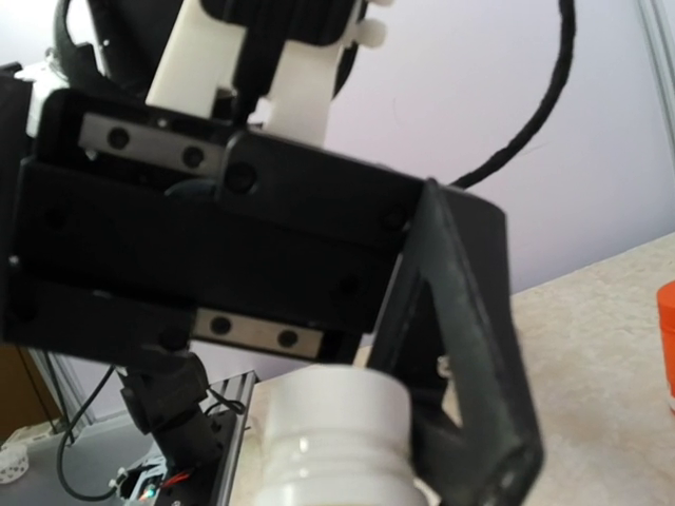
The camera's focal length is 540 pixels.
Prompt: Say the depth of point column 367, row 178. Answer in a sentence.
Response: The image puts point column 367, row 178 at a depth of 13.2 cm.

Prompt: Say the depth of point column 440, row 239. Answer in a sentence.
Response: The image puts point column 440, row 239 at a depth of 11.6 cm.

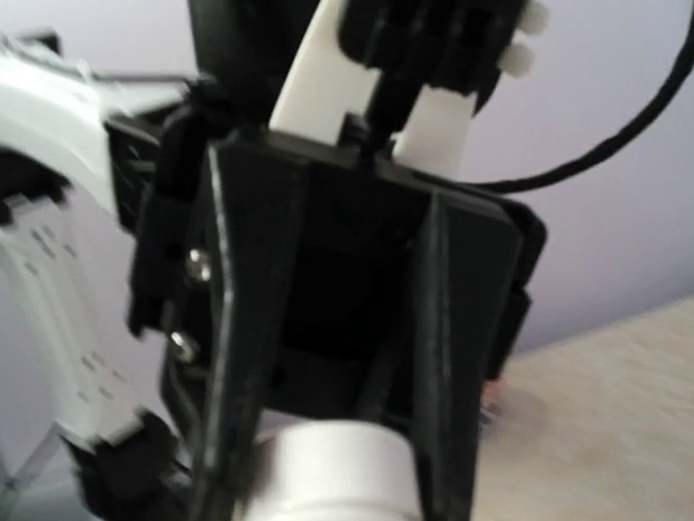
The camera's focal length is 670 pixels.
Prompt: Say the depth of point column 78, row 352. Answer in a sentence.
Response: The image puts point column 78, row 352 at a depth of 48.5 cm.

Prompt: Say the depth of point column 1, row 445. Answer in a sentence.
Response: The image puts point column 1, row 445 at a depth of 76.0 cm.

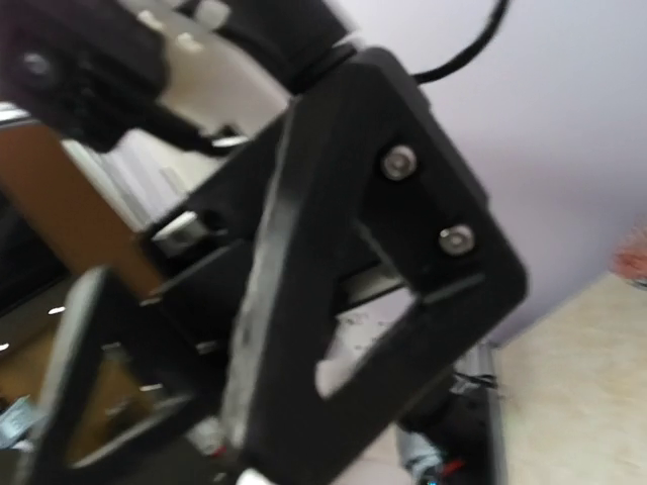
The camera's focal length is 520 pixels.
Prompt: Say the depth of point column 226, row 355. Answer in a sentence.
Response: The image puts point column 226, row 355 at a depth of 17.6 cm.

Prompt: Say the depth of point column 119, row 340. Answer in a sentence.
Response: The image puts point column 119, row 340 at a depth of 15.6 cm.

